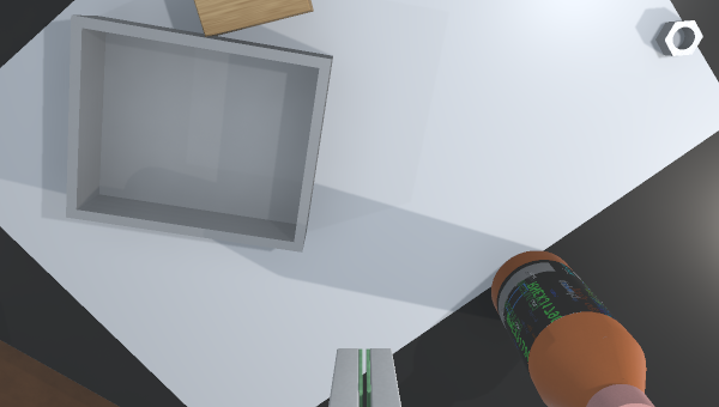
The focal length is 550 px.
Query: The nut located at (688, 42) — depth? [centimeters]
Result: 31.7
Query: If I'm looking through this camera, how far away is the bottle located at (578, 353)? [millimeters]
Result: 268
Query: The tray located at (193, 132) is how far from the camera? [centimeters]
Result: 33.2
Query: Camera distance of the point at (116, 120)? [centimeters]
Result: 32.9
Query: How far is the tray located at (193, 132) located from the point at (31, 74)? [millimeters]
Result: 100
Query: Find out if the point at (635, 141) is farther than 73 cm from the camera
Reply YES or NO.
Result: NO.
